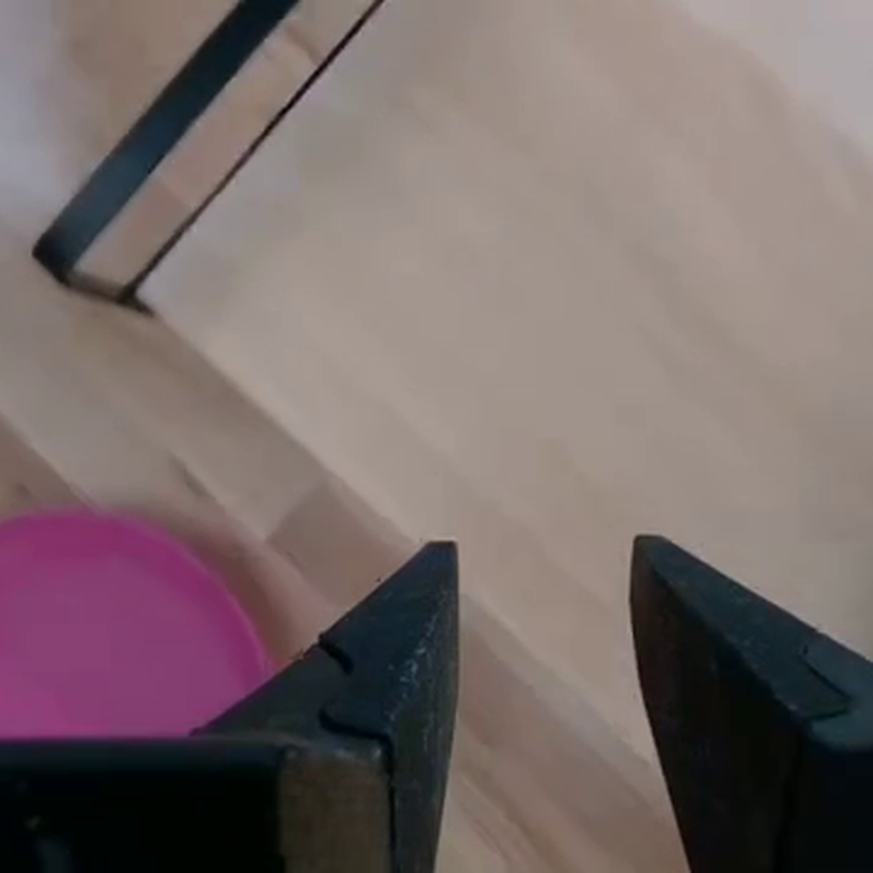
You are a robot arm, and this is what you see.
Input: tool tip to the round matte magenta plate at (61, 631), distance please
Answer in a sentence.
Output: The separation between the fingertips and the round matte magenta plate at (61, 631) measures 32.9 cm.
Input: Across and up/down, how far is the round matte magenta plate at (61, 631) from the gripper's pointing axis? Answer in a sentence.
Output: To center the round matte magenta plate at (61, 631) on the tool axis, the gripper moves 20.1 cm left and 15.5 cm down.
